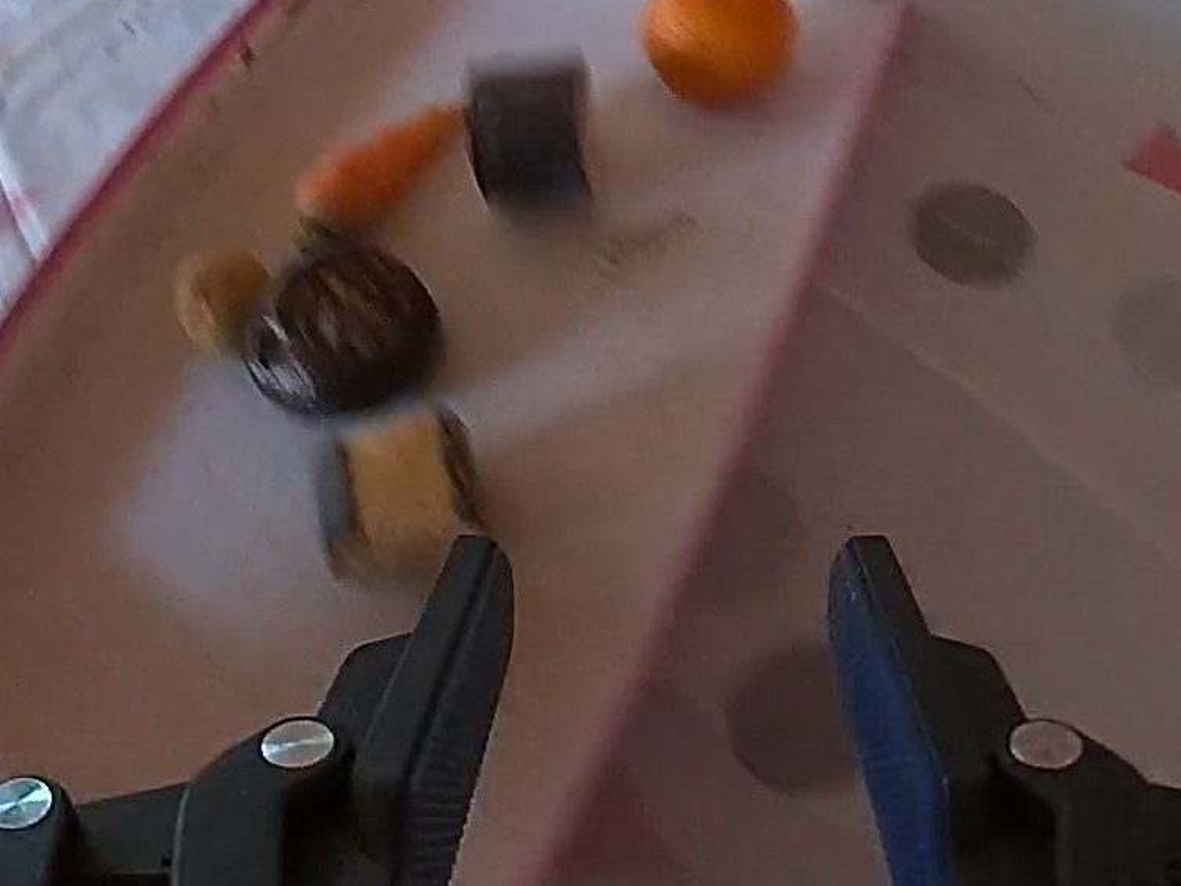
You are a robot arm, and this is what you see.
[request] Taking the dark brown cylindrical chunk located at 519,111 as the reference point, is the orange located at 719,19 to the right or to the left in the picture?
[reply] right
[request] Does the dark brown cylindrical chunk located at 519,111 have a width above 6cm? Return a boolean.
[reply] false
